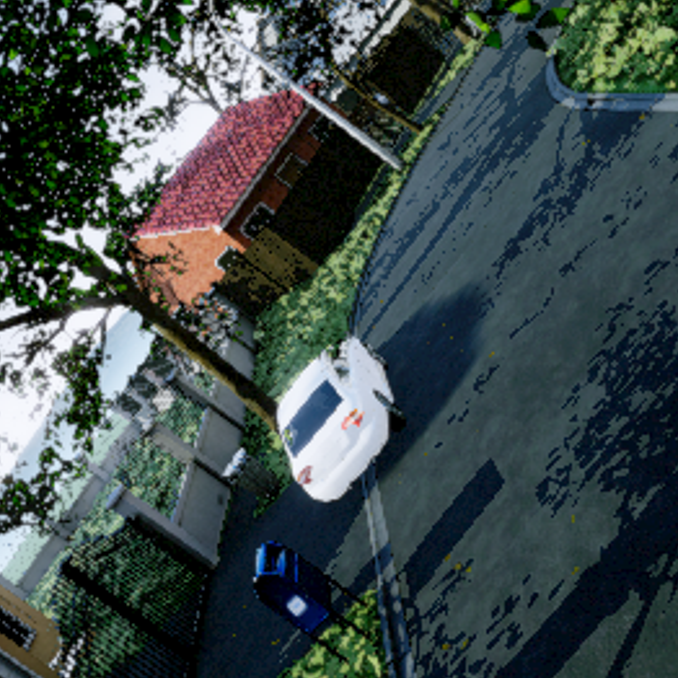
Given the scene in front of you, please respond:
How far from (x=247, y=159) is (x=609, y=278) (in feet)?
95.0

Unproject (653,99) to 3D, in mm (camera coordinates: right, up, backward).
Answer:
(4550, 3625, -13167)

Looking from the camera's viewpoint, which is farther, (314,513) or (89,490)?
(89,490)

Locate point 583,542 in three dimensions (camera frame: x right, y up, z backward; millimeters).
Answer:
(2007, -1716, -7678)

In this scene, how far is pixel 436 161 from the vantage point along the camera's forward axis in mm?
24750

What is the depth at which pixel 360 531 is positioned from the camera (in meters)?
11.9

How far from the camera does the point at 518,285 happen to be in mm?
12804

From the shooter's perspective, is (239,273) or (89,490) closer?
(239,273)

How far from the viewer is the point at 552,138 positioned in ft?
53.3

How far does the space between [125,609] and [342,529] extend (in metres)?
4.11

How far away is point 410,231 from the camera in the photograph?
21665 mm

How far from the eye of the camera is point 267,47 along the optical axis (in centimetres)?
5255

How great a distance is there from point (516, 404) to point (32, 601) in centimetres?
3566

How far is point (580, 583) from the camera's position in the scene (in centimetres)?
736

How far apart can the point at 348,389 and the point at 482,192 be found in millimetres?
7041

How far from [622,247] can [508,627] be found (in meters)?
5.10

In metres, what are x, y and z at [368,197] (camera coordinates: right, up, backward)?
(0.87, 5.27, -30.88)

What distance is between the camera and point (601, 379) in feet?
30.0

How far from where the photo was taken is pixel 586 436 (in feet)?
28.6

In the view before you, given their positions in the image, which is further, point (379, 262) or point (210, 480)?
point (379, 262)

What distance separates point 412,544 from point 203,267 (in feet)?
94.8

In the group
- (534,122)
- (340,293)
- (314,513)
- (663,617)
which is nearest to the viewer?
(663,617)

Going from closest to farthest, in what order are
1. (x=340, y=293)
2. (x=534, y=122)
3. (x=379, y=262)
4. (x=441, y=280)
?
(x=441, y=280) < (x=534, y=122) < (x=379, y=262) < (x=340, y=293)
